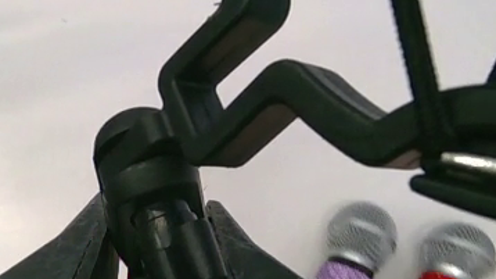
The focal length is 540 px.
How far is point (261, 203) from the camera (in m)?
0.44
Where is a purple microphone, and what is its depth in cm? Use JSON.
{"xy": [362, 233], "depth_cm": 38.5}
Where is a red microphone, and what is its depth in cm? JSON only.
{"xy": [457, 254], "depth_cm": 38.2}
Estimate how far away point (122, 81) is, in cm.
49.1
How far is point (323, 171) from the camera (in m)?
0.46
